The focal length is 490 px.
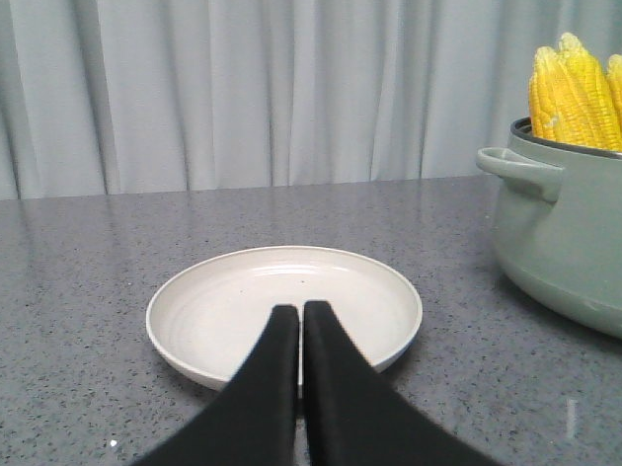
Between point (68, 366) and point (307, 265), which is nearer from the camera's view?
point (68, 366)

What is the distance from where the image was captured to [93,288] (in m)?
0.449

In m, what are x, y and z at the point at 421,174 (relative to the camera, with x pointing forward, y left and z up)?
(0.806, -0.180, 0.096)

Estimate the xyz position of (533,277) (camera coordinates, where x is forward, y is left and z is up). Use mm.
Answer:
(374, -166, -33)

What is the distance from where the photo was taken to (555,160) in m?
0.344

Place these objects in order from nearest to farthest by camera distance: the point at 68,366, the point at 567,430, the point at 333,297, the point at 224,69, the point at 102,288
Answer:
the point at 567,430, the point at 68,366, the point at 333,297, the point at 102,288, the point at 224,69

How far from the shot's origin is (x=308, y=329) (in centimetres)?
10.2

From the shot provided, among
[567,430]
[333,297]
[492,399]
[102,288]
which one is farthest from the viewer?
[102,288]

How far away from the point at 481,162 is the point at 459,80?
17.26 inches

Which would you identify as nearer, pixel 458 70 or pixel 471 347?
pixel 471 347

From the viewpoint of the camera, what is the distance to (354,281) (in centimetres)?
42.5

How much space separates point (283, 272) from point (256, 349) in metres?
0.353

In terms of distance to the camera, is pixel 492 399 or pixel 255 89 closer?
pixel 492 399

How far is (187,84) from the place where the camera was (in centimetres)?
71.5

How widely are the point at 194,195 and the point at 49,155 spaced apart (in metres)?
0.214

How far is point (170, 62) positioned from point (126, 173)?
0.176m

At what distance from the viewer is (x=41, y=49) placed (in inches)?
25.68

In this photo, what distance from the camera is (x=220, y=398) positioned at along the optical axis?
3.09 inches

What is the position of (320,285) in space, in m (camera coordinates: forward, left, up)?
(0.428, -0.008, -0.046)

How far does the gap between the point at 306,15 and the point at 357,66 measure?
0.111 metres

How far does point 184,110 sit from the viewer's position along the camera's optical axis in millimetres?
727

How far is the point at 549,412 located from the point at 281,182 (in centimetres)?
54.9

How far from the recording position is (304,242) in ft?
1.798
